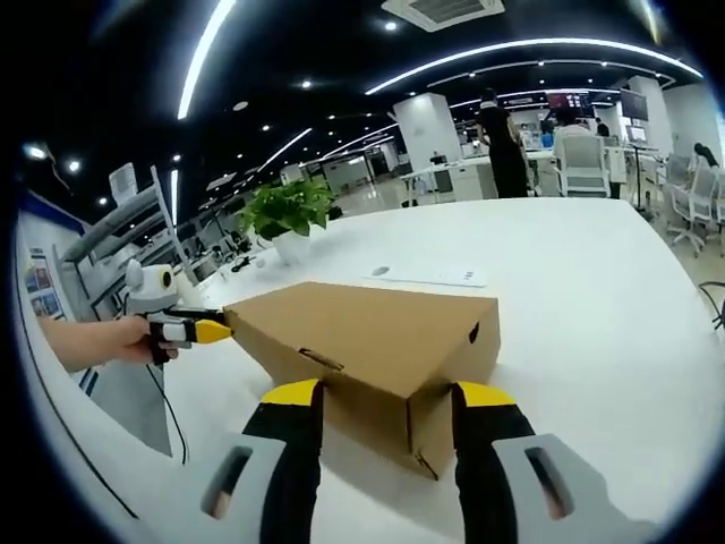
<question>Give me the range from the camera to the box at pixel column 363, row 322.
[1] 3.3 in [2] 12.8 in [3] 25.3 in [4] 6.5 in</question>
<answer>4</answer>
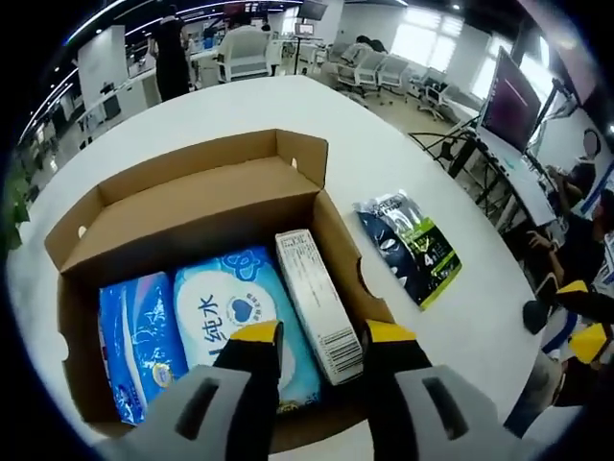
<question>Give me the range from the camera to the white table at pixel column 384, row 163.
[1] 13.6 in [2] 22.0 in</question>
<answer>1</answer>
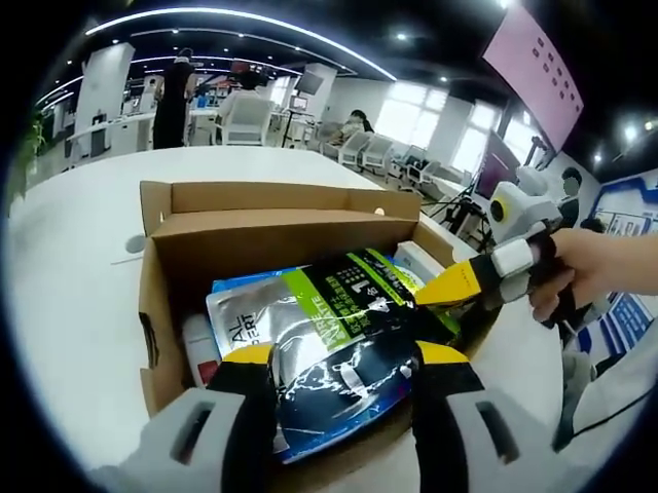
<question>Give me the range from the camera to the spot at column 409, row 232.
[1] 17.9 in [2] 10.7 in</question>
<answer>2</answer>
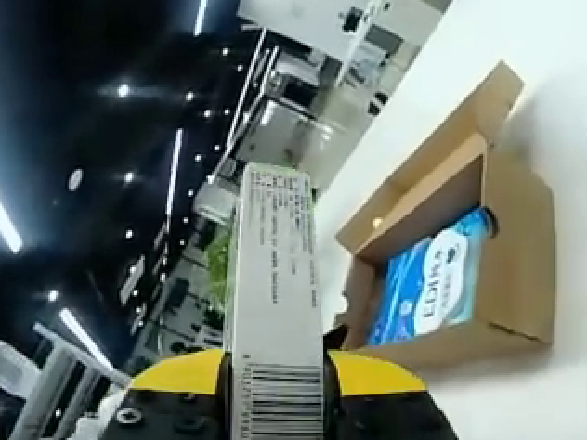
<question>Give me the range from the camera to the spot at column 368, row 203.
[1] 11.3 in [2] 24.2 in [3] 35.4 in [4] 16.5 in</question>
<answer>2</answer>
